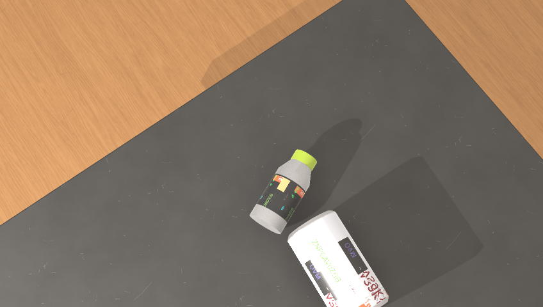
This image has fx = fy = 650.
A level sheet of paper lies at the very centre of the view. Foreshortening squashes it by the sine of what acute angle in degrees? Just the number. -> 74
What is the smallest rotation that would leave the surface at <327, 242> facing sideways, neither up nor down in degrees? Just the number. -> 88
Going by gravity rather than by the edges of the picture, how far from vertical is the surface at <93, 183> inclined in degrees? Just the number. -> 90
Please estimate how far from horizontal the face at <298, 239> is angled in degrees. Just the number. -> 46
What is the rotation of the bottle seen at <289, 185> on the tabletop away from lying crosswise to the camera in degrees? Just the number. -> 59
